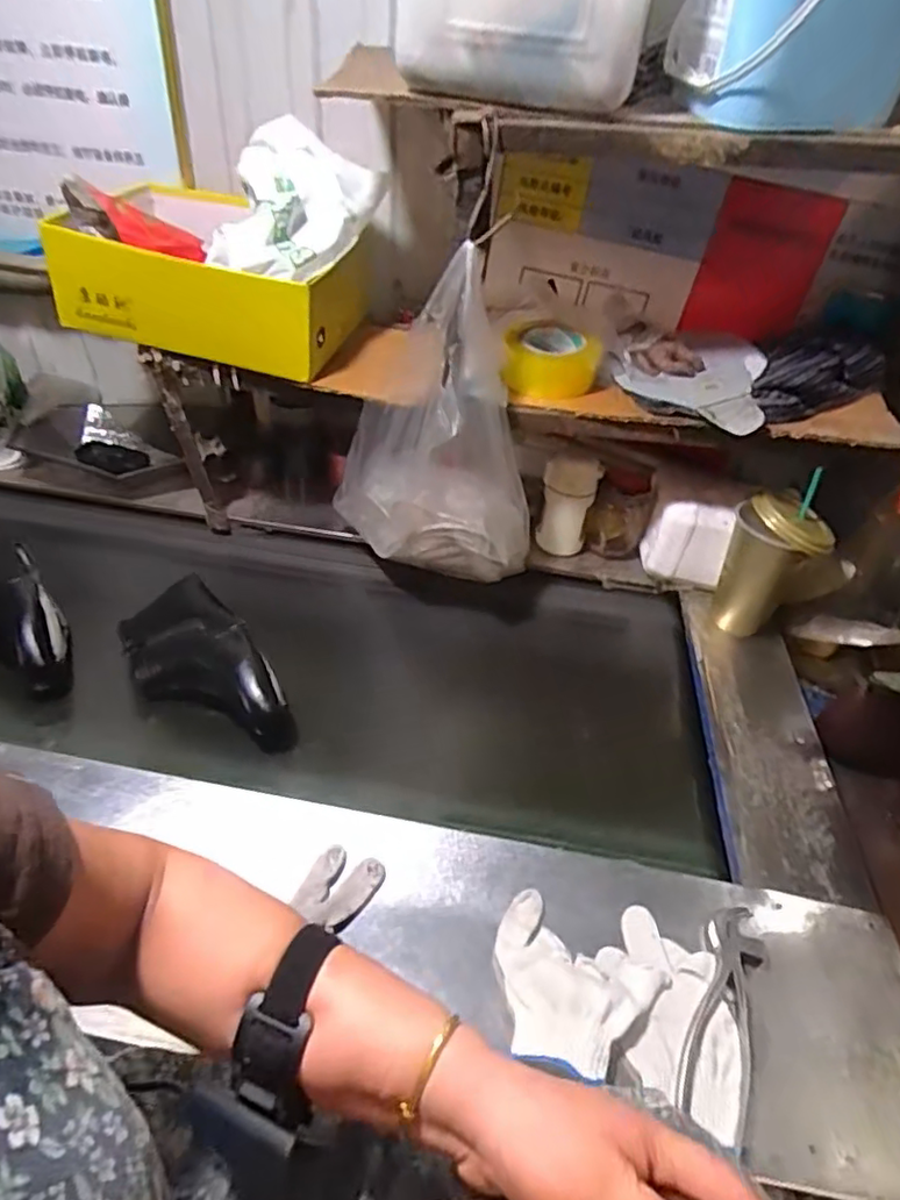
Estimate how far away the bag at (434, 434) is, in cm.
87.4
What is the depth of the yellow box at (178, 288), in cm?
89.3
